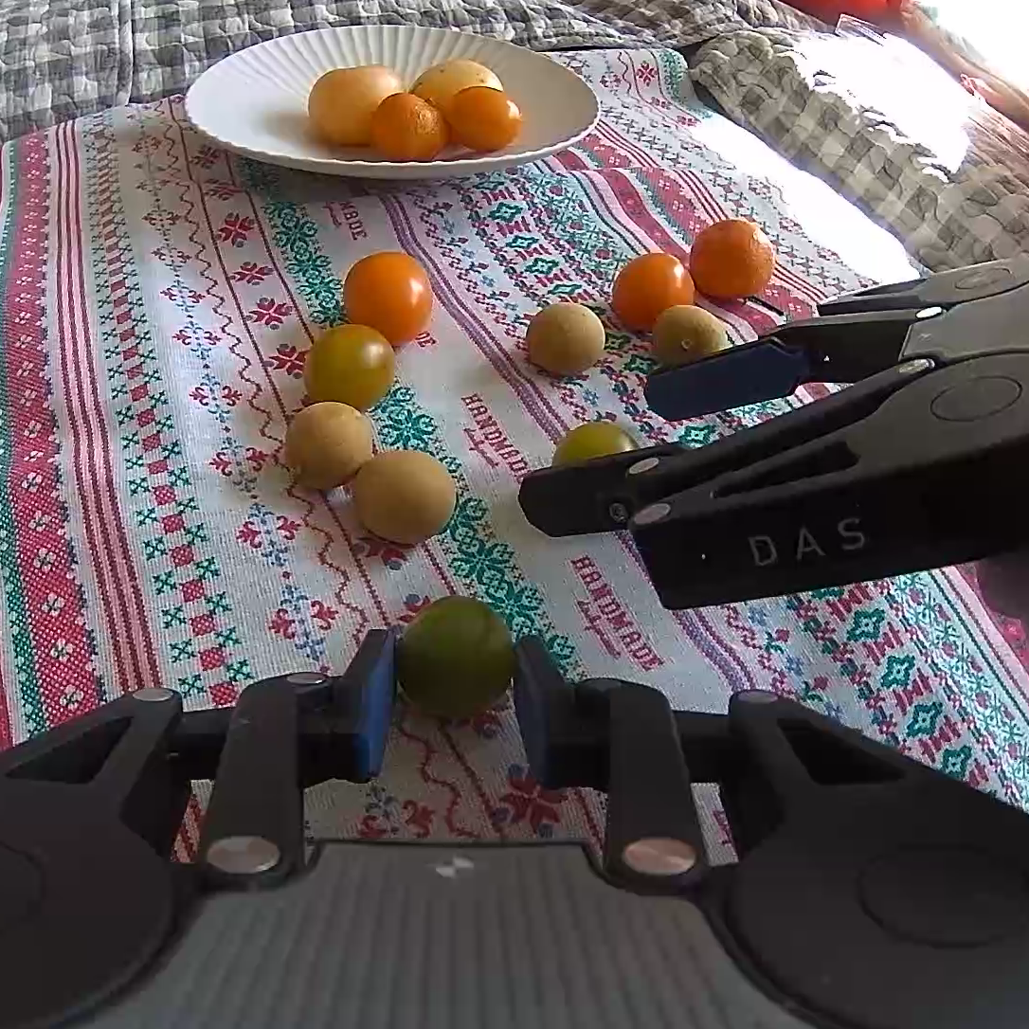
Input: the green fruit @ (455,658), width
Reply in plain English.
Output: 0.026 metres or so.
Input: Which of the green fruit @ (455,658) or the white ribbed plate @ (249,98) is the shorter distance from the camera? Reply in plain English.
Output: The closer one is the green fruit.
Input: i need the depth for the green tomato @ (350,367)
Reply in plain English.
Output: Around 0.218 metres.
